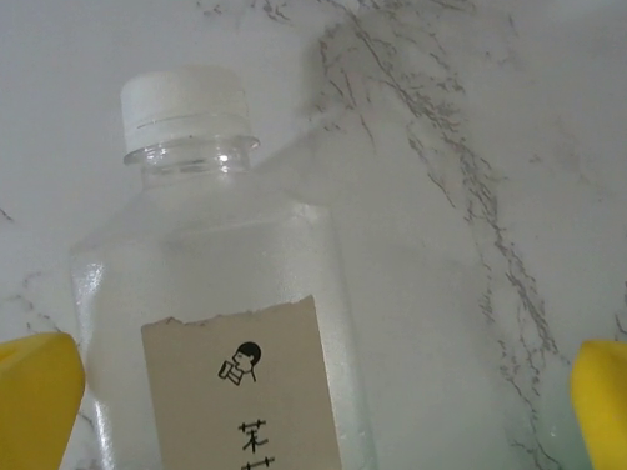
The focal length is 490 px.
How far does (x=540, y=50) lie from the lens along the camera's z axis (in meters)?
0.176

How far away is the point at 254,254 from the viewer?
9.7 centimetres

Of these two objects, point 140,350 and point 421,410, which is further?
point 421,410

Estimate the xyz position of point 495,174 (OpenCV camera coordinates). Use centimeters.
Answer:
(6.5, -2.2, 17.2)

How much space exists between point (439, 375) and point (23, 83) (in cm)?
15.8

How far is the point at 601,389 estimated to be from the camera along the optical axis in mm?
86

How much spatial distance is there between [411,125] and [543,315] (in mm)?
83

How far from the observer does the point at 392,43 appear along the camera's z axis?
0.164 meters

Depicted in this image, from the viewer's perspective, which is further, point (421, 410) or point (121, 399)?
point (421, 410)

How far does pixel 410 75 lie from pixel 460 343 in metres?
0.093

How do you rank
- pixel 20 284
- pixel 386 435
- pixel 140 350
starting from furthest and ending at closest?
pixel 386 435 → pixel 20 284 → pixel 140 350

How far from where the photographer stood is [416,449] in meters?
0.164

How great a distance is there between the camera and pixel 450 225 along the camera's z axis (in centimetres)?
16.7

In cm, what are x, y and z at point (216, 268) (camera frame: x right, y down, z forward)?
(-1.9, 0.6, 9.5)

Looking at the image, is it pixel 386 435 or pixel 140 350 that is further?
pixel 386 435

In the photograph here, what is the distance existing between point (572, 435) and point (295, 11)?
0.177 metres

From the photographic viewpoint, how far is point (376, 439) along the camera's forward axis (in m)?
0.161

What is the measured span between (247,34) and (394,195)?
0.071 meters

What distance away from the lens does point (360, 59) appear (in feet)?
0.530

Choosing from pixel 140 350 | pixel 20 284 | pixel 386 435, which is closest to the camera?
pixel 140 350

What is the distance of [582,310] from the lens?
17.8 cm

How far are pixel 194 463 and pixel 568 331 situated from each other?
14.3 centimetres

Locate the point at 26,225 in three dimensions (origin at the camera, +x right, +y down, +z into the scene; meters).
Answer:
(-0.082, -0.003, 0.139)
